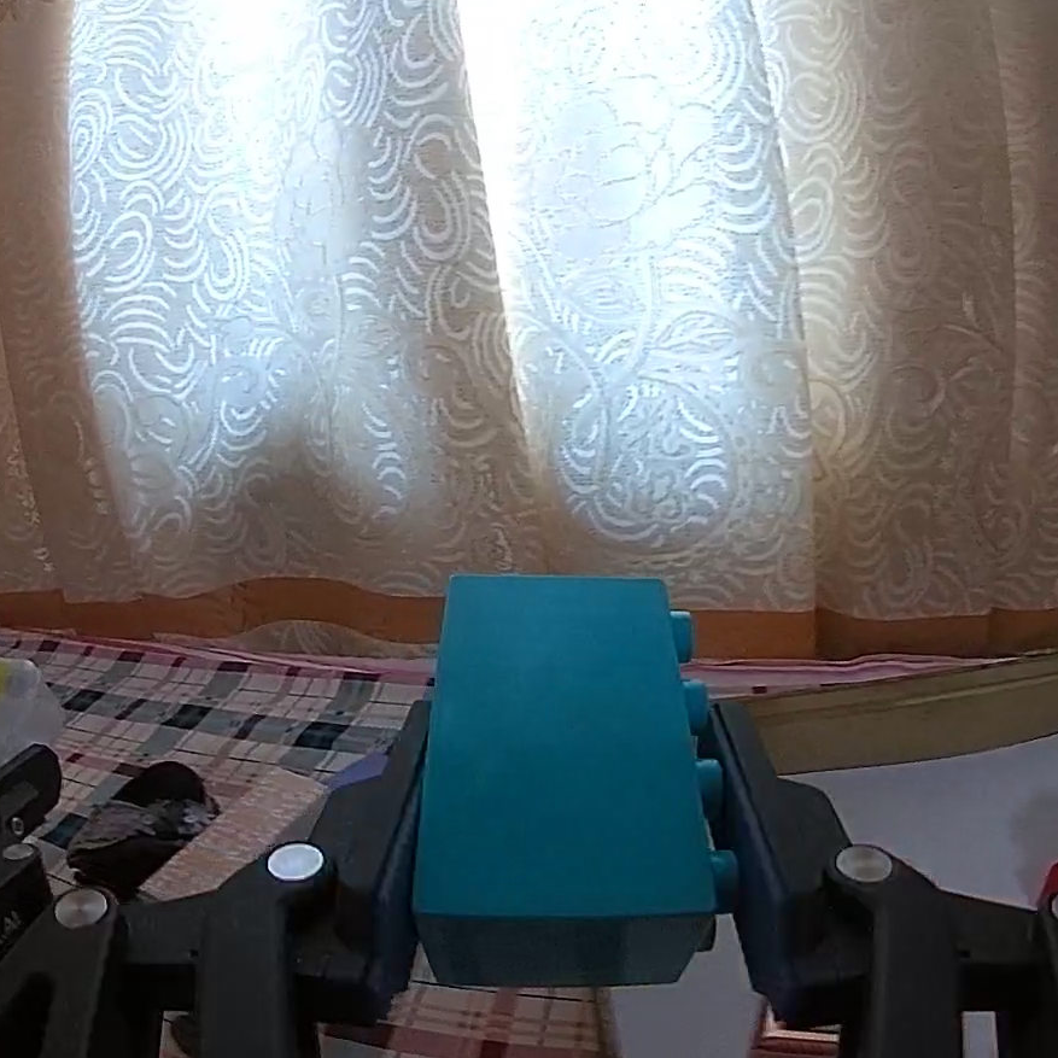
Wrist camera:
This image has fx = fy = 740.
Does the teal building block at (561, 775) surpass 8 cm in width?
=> No
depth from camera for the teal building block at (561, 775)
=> About 3.9 in from the camera.
